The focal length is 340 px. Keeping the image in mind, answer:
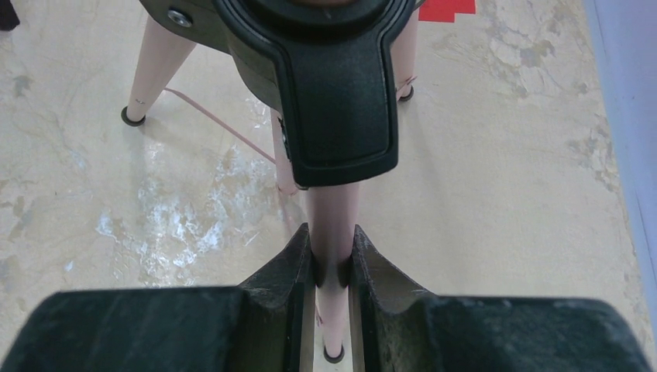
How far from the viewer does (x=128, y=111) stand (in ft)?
1.04

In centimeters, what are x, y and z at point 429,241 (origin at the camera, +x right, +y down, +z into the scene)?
(10.0, 5.3, 35.4)

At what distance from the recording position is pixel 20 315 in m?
0.30

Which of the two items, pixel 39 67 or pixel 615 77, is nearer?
pixel 39 67

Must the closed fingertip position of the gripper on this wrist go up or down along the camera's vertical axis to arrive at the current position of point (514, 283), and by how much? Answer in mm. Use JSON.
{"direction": "down", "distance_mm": 73}

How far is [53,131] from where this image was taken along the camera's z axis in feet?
1.06

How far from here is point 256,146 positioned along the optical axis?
345mm

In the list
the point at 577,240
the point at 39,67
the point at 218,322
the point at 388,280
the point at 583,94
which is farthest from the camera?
the point at 583,94

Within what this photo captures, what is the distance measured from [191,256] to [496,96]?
0.37 meters

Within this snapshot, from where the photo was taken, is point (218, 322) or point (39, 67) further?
point (39, 67)

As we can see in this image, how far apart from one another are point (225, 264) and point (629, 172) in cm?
46.9

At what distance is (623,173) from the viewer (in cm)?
39.1

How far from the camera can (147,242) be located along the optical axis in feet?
1.05

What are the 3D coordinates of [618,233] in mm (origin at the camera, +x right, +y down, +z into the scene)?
(325, 49, 380)

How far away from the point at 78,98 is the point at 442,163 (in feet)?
1.25

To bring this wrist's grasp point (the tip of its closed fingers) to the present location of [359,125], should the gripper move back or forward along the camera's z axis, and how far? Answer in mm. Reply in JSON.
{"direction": "back", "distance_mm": 70}

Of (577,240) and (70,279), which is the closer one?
(70,279)

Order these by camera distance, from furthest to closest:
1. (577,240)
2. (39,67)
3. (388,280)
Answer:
(577,240) > (39,67) > (388,280)

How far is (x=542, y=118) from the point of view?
38.7cm

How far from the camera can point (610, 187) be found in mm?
387

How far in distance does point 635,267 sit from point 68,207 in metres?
0.60

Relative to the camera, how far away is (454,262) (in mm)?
354

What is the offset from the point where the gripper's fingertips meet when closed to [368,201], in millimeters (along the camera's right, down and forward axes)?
(37, -15, 203)

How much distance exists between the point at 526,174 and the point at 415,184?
13.1 centimetres

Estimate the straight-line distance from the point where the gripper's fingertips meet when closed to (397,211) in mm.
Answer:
216

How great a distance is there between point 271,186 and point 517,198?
0.27 meters

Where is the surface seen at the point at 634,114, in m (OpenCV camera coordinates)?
(0.362, -0.092, 0.401)
